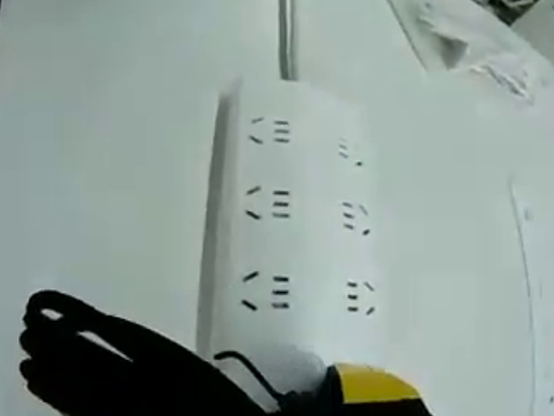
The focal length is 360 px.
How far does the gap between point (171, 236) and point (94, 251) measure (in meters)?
0.044

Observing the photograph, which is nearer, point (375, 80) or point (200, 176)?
point (200, 176)

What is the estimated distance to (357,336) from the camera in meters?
0.174

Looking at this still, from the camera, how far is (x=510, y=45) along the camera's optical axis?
53.2 cm

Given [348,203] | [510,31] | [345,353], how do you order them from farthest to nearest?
[510,31]
[348,203]
[345,353]

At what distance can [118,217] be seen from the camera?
0.609 ft

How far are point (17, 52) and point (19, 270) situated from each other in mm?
163

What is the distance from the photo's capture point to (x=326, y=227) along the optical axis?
7.49 inches

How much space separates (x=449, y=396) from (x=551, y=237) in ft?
0.852

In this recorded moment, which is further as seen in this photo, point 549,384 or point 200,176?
point 549,384

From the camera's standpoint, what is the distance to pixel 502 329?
256mm

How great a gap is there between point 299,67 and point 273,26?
0.178 feet

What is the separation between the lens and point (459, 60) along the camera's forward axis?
364mm

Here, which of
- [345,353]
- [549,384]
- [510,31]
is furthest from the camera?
[510,31]

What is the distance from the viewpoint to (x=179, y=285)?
0.183 metres

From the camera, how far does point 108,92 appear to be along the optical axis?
0.694 feet

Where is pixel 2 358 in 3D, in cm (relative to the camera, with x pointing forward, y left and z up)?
(13.8, 14.6, -8.0)

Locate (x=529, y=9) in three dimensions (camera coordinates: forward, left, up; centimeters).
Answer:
(200.8, -200.3, 157.5)

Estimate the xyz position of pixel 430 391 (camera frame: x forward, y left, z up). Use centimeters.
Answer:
(21.1, -10.7, -12.7)

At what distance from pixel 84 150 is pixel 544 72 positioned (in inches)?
32.94

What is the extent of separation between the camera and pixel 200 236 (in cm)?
19.8

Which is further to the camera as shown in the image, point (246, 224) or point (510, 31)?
point (510, 31)

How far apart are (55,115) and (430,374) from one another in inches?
12.01
